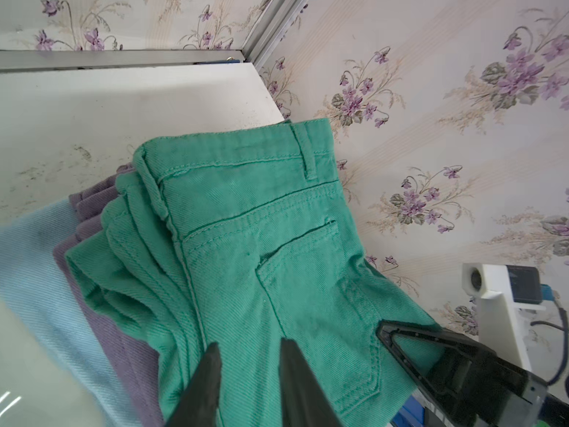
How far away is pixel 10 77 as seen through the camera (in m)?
0.214

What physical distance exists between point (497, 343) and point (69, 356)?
352mm

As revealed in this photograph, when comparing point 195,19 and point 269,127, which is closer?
point 269,127

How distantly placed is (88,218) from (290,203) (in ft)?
0.518

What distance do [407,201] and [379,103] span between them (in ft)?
0.584

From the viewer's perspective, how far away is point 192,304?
145 mm

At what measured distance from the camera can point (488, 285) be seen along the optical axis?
25.7 centimetres

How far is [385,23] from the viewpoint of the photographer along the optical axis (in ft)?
1.346

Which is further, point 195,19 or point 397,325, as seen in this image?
point 195,19

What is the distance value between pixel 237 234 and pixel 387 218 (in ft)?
1.410

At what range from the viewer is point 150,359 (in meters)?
0.156

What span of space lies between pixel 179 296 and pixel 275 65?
1.704 feet

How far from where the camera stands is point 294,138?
23.4cm

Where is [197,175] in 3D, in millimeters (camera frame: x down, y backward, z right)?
(-25, -170, -63)

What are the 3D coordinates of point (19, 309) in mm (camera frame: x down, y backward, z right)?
(57, -136, -167)

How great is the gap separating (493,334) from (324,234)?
0.600ft

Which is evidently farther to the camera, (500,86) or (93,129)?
(500,86)

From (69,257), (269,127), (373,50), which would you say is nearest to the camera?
(69,257)

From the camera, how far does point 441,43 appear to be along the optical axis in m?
0.387

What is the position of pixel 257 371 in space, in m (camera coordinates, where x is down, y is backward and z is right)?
(0.094, -0.156, -0.018)

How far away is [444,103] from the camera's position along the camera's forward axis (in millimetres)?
413

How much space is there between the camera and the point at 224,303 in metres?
0.155

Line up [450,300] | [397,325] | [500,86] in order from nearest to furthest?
[397,325] < [500,86] < [450,300]
